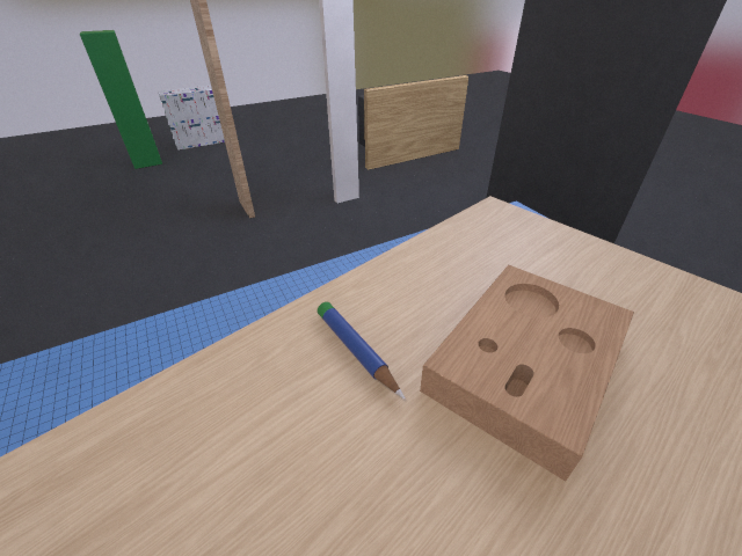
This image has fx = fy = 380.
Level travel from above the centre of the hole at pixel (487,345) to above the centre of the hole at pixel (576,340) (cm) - 7.1 cm
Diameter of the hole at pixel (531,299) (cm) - 4.6 cm
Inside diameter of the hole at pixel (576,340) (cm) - 2.7 cm
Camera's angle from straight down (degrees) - 52°
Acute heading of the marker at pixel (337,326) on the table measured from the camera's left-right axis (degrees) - 55°
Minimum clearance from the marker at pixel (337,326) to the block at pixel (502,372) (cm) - 1.6 cm
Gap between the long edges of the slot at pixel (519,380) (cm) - 1.3 cm
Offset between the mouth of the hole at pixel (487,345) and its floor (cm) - 0.9 cm
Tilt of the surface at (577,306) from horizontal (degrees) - 0°
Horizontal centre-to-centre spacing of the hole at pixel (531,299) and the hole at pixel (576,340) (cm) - 5.2 cm
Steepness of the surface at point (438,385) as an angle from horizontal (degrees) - 90°
